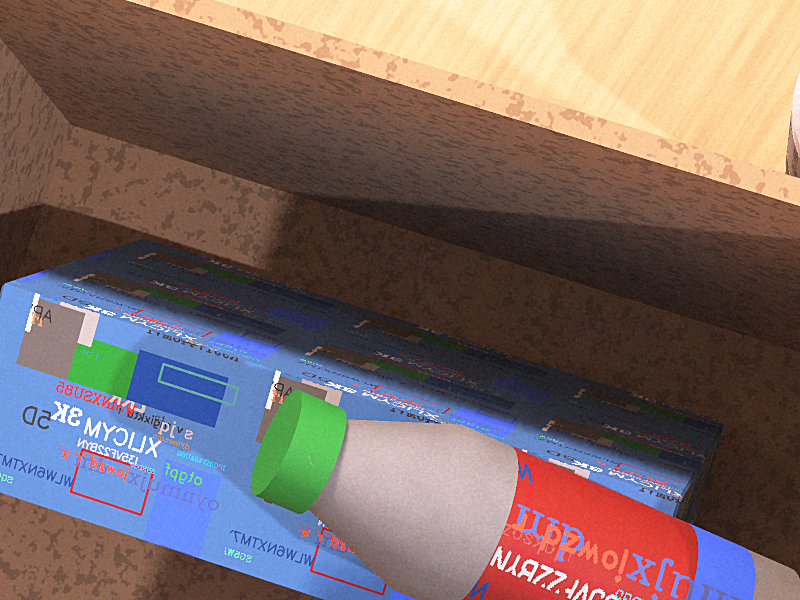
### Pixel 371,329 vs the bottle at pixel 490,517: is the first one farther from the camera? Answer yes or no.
Yes

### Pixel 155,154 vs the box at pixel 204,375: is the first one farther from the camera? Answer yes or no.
Yes

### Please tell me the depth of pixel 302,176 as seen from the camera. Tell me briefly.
From where the picture was taken, pixel 302,176 is about 1031 mm away.

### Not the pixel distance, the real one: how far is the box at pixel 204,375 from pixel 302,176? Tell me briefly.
The vector from the box at pixel 204,375 to pixel 302,176 has a length of 147 mm.

